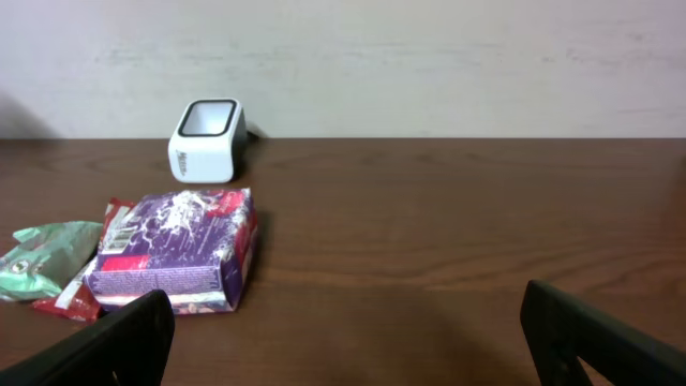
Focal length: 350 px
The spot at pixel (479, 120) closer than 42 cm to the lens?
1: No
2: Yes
1: No

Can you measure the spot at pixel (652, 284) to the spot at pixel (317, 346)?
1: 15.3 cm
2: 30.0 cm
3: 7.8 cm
2: 30.0 cm

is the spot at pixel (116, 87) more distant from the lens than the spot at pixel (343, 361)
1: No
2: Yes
2: Yes

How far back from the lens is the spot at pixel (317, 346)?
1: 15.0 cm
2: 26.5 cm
2: 26.5 cm

